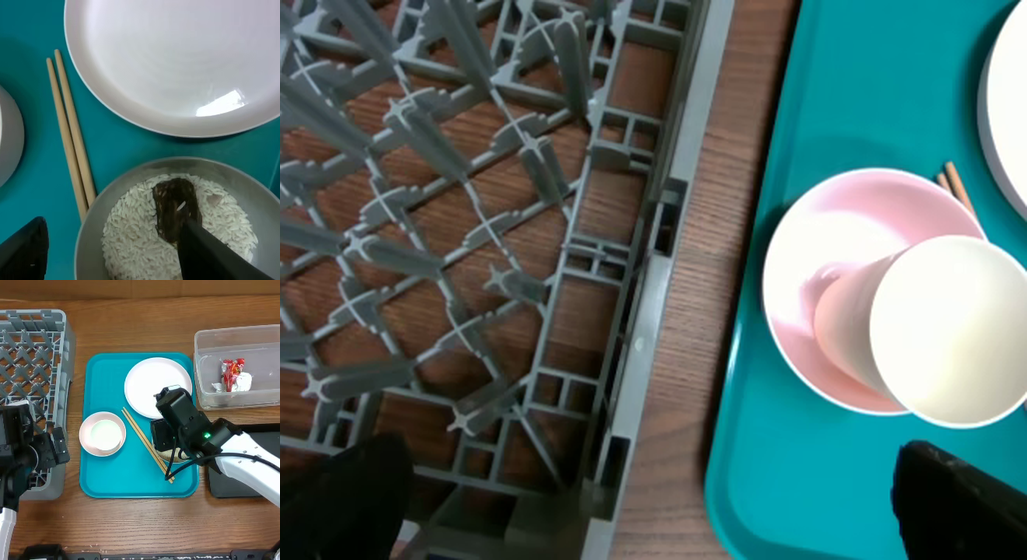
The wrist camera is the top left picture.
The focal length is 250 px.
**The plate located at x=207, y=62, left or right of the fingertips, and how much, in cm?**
right by 6.9 cm

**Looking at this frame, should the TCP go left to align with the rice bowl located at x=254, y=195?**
no

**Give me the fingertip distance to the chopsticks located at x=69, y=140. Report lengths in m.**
roughly 0.113 m

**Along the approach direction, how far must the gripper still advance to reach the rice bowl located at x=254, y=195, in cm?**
roughly 4.4 cm

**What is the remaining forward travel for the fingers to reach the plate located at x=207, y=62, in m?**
roughly 0.117 m

